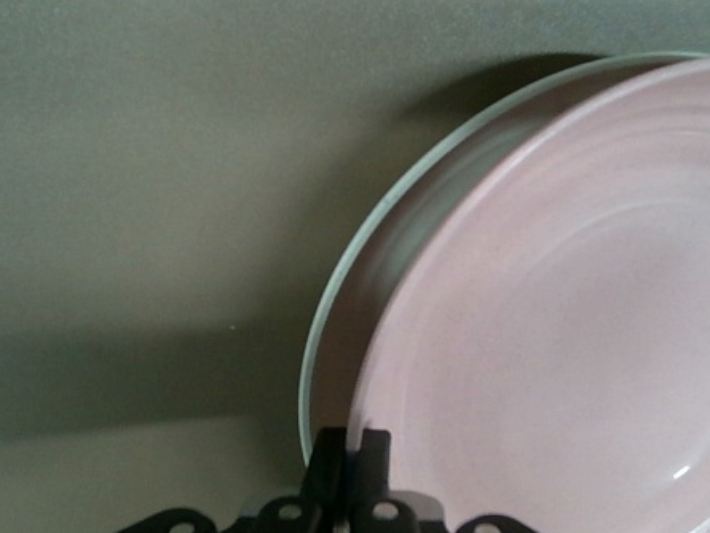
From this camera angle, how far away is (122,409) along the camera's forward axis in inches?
7.49

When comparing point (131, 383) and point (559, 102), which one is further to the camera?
point (131, 383)

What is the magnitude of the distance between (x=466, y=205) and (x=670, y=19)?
95mm

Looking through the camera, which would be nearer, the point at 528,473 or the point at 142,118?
the point at 142,118

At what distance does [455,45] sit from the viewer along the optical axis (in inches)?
6.53

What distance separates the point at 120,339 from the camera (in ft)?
0.598

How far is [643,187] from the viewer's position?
0.153 meters

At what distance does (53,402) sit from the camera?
0.609 feet

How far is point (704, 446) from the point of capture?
191 millimetres

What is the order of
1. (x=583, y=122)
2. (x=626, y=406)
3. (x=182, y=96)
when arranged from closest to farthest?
(x=583, y=122), (x=182, y=96), (x=626, y=406)

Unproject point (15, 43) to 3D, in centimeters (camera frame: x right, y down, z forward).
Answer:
(-8.0, -5.3, 14.9)

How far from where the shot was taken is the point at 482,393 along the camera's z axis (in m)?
0.171

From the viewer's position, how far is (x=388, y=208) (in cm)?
17.0

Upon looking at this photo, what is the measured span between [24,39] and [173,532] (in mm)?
117

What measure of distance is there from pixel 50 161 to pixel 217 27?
0.055m

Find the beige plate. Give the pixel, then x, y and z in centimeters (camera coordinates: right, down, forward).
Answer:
(355,280), at (0.0, 0.4, 16.8)

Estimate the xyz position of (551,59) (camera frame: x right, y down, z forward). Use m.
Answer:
(0.056, -0.059, 0.171)

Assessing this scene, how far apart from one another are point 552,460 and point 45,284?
15.4 centimetres
